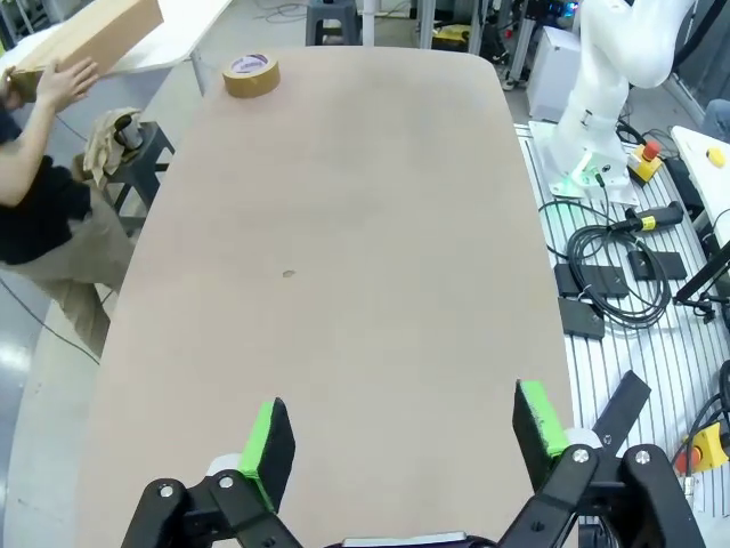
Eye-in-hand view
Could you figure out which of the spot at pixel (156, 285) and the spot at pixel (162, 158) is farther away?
the spot at pixel (162, 158)

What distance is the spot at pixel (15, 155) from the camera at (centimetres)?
approximately 49.7cm

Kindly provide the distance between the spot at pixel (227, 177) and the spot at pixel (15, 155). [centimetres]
approximately 39.4cm

